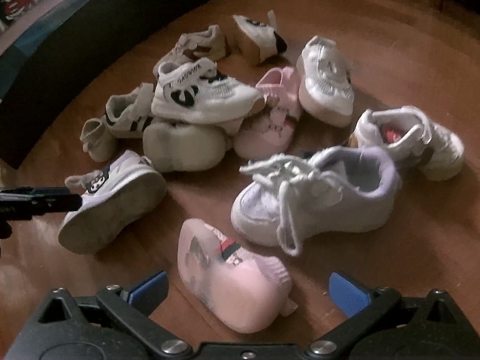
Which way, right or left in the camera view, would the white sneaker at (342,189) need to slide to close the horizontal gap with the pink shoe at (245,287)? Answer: left
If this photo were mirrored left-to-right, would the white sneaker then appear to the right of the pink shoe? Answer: no
